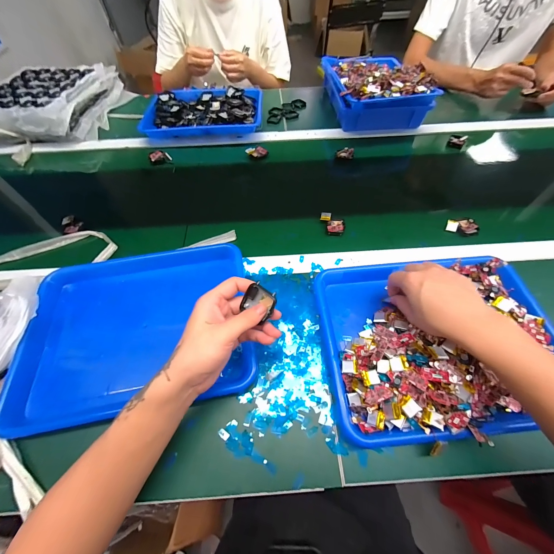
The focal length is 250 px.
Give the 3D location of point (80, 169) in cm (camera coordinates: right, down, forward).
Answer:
(-58.3, -32.0, 72.8)

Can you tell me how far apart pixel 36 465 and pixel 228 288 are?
1.152 feet

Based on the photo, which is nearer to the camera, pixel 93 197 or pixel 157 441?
pixel 157 441

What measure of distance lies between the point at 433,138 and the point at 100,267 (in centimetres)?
128.5

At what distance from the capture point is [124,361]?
420mm

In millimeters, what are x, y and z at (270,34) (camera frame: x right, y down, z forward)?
(-23, -816, 826)

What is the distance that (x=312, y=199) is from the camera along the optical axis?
27.79 inches

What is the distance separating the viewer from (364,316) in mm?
396

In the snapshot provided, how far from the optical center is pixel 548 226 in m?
0.935

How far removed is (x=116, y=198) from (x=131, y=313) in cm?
53.3

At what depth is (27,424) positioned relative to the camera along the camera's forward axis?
32.1 cm

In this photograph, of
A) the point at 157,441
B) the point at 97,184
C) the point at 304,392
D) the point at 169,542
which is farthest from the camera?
the point at 97,184

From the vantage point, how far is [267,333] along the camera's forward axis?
11.02 inches

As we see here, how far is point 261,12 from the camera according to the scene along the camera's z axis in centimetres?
78.2

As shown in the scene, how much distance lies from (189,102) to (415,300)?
83.8 cm

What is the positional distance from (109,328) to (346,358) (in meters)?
0.398

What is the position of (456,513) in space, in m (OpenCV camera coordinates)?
(0.541, 0.714, 0.738)

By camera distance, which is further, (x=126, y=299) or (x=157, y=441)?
(x=126, y=299)

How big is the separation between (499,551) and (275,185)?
111.6 centimetres

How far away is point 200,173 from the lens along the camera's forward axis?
0.623 meters

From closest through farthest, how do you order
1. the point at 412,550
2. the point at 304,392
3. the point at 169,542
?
the point at 304,392
the point at 412,550
the point at 169,542

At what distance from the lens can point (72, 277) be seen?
0.420 metres

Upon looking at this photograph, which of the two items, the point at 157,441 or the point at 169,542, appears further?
the point at 169,542
